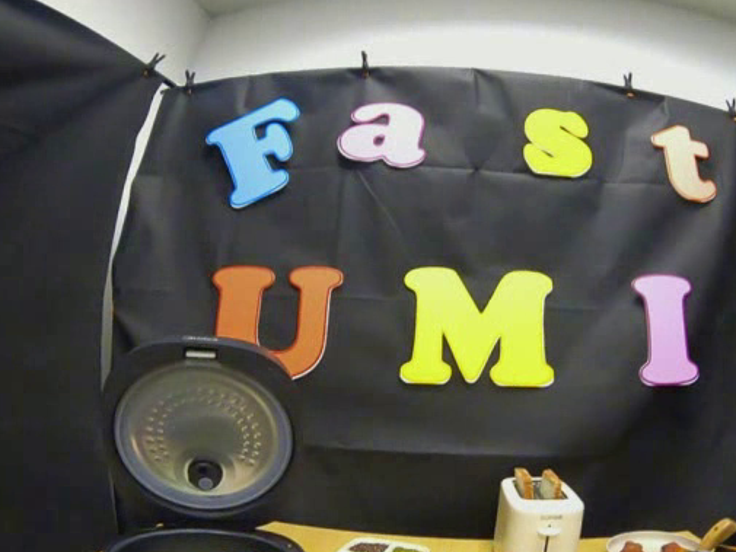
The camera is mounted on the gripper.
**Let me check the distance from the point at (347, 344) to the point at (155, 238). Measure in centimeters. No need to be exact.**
58

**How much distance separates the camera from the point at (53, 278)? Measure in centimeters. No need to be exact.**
88

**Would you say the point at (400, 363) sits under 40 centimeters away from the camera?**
No

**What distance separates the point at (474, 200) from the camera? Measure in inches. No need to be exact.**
41

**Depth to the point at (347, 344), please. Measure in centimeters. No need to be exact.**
97

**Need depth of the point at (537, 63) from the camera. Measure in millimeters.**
1176

